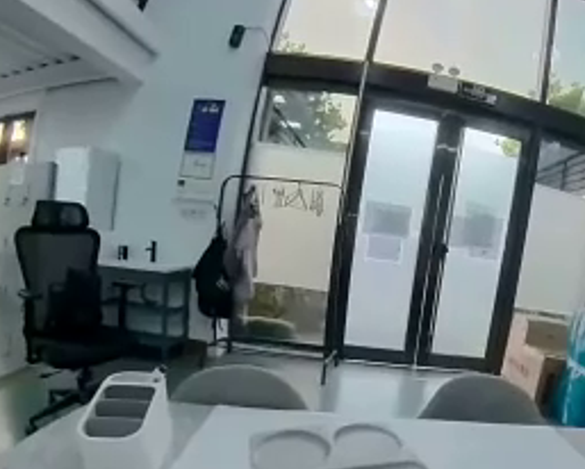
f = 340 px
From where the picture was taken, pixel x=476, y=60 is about 2.8 m away.
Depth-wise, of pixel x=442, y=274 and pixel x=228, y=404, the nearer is pixel x=228, y=404.
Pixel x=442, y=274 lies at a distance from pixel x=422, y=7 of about 2.5 m.
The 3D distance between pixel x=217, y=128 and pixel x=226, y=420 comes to 2.7 m.
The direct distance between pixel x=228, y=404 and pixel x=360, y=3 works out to 3.5 m.
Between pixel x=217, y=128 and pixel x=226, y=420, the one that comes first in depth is pixel x=226, y=420.
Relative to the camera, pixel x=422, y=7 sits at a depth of 2.9 m.
